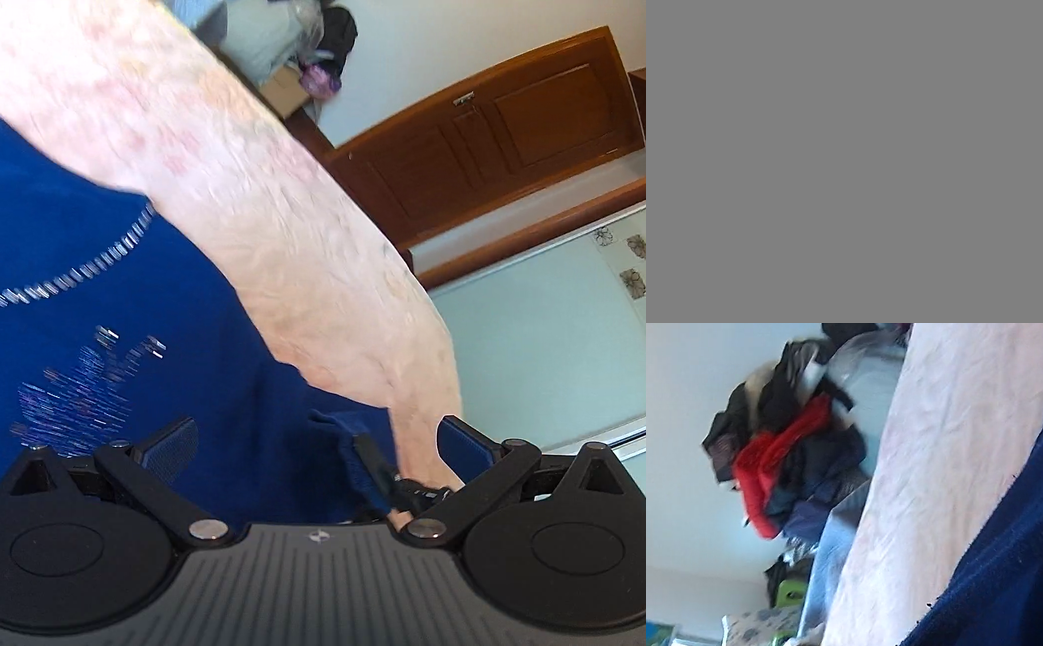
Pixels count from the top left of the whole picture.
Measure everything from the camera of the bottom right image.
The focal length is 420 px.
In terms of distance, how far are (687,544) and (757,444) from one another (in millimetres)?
1478

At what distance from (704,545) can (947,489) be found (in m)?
2.849

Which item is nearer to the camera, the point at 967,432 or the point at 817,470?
the point at 967,432

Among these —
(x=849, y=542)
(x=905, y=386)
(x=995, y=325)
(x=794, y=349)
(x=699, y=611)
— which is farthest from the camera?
(x=699, y=611)

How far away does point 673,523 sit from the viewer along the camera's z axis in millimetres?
2752

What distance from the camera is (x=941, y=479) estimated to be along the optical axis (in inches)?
11.15

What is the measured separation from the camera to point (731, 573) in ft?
9.968

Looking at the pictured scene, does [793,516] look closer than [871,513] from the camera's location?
No

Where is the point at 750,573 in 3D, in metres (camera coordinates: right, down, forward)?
(-0.705, 0.637, 3.033)

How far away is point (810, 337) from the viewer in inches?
81.33

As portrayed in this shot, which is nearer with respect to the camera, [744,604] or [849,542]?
[849,542]

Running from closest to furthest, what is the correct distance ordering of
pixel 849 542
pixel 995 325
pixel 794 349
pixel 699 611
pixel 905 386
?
pixel 995 325
pixel 905 386
pixel 849 542
pixel 794 349
pixel 699 611

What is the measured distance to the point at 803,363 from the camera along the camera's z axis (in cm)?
185.8

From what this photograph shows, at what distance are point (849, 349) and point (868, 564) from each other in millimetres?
1382

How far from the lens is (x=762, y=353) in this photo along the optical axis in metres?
2.102

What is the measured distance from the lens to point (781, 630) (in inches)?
91.79

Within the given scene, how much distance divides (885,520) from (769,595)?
256.6cm

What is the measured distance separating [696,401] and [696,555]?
1.223m

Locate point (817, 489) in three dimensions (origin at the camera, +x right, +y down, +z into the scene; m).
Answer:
(-0.107, 0.021, 1.683)

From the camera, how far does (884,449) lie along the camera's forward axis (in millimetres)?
479

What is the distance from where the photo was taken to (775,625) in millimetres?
2370

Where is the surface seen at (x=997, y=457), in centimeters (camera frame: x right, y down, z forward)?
(7.8, -1.6, 21.0)

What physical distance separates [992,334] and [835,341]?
70.11 inches
